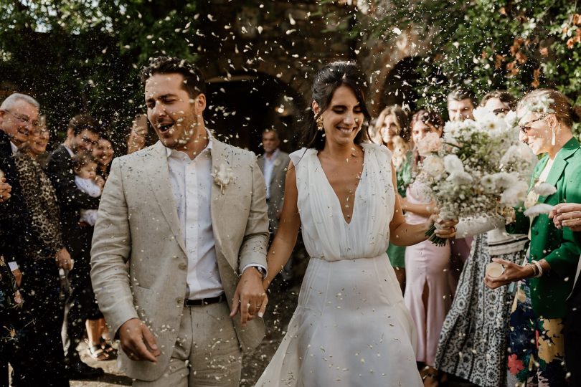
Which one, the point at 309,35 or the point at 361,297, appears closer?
the point at 361,297

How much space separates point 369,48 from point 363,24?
0.43 metres

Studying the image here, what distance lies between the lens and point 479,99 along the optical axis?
572 cm

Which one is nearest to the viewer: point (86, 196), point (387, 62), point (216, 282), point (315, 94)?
point (216, 282)

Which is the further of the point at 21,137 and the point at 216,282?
the point at 21,137

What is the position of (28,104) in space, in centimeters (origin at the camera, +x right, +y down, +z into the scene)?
(-172, -58, 415)

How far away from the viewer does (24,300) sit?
3934mm

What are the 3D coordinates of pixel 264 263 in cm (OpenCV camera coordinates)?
(-11, 29, 262)

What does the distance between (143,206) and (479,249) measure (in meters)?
2.75

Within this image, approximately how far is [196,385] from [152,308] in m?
0.35

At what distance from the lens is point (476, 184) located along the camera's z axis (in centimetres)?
272

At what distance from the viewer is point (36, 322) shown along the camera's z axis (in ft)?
13.0

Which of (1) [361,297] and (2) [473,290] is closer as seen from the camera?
(1) [361,297]

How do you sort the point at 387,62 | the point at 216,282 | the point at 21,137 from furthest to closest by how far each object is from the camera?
the point at 387,62 → the point at 21,137 → the point at 216,282

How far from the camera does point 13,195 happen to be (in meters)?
3.79

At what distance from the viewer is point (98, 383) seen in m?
4.61

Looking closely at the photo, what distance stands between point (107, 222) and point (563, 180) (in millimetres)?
2326

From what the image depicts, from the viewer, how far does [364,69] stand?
8250 mm

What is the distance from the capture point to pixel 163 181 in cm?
253

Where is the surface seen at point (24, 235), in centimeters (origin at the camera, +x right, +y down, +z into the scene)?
(-167, 26, 395)

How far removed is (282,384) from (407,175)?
260 cm

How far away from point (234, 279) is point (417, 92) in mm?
4650

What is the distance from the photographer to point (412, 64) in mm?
7992
